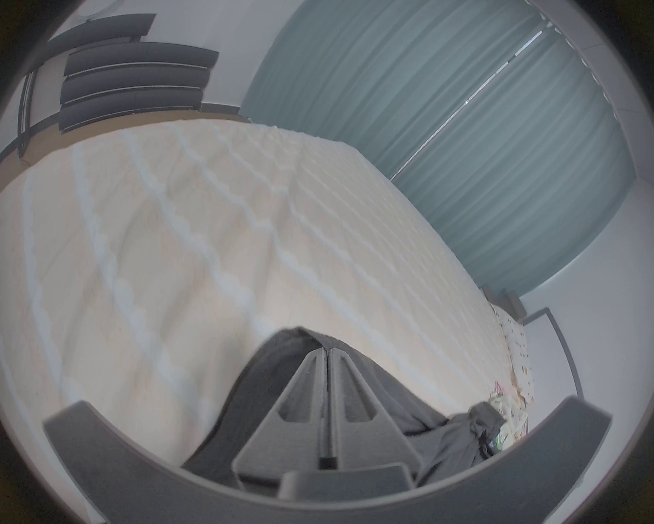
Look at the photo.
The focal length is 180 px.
When you look at this picture and think about how far things are from the camera, which would you say is nearer, the spot at pixel 187,201 or the spot at pixel 402,373?
1) the spot at pixel 187,201
2) the spot at pixel 402,373
1)
Which object has the greater depth, the spot at pixel 272,193 or the spot at pixel 340,306?
1) the spot at pixel 340,306
2) the spot at pixel 272,193
2)
What's the z-distance of the spot at pixel 244,396 from the camera?
1) 343 mm
2) 174 mm
3) 88 mm
4) 44 mm
3)
Judge whether the spot at pixel 384,177 lies more than 1300 mm away from the camera.
1) No
2) Yes
1)
Report the depth value at the spot at pixel 244,216.
1) 302 mm
2) 185 mm
2)
What's the distance between the spot at pixel 244,396 and the spot at pixel 384,177?
1) 1093 mm
2) 619 mm
3) 351 mm
4) 1929 mm
1)
Say how far the spot at pixel 340,306 is from the spot at pixel 244,216.
1) 149 mm
2) 81 mm
3) 271 mm
4) 44 mm
1)
